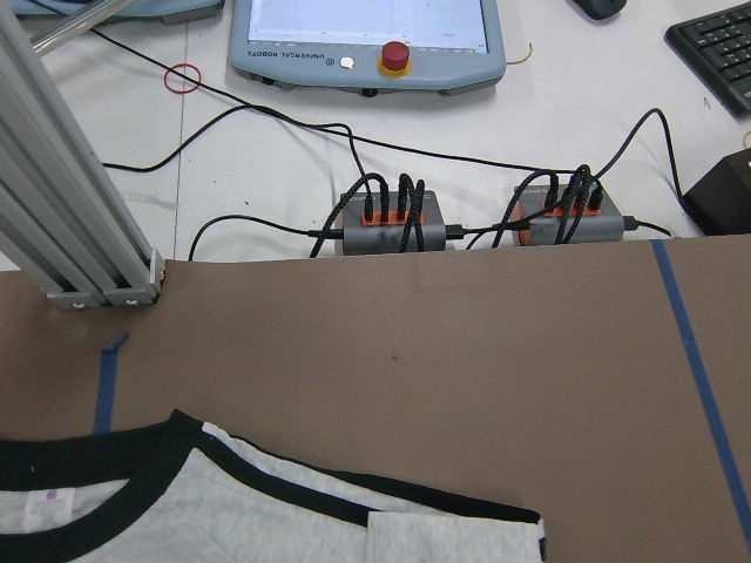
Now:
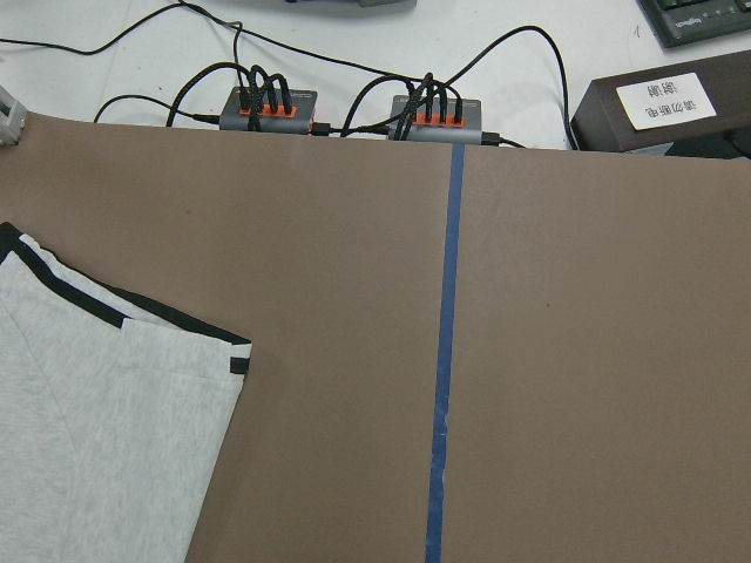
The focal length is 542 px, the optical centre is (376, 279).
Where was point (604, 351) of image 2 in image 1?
out of view
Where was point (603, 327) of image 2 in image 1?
out of view
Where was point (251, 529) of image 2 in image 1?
out of view
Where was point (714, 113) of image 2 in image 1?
out of view
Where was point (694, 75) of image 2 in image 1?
out of view
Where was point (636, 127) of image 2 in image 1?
out of view
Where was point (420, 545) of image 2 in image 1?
out of view
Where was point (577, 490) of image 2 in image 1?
out of view
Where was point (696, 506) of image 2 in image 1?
out of view
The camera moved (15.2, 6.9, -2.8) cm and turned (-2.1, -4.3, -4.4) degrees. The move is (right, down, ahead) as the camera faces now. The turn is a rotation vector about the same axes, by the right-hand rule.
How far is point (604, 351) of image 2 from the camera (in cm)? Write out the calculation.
In image 1: out of view, so can't triangulate
Estimated depth ≈ 39.7 cm
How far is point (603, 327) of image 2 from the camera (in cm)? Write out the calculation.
In image 1: out of view, so can't triangulate
Estimated depth ≈ 40.2 cm
